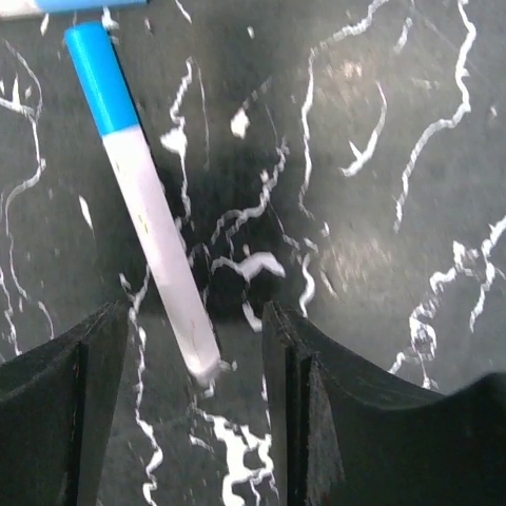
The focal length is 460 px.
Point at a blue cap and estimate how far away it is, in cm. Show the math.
Pixel: (89, 42)
Edges: (81, 84), (120, 70)
Apparent span = √((120 − 81)² + (84 − 70)²) = 41 px
Physical span ≈ 1.2 cm
Distance from the camera = focal length × physical span / apparent span = 460 × 1.2 / 41 = 13.5 cm
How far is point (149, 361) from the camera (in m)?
0.176
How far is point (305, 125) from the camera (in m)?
0.140
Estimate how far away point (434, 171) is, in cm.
14.2
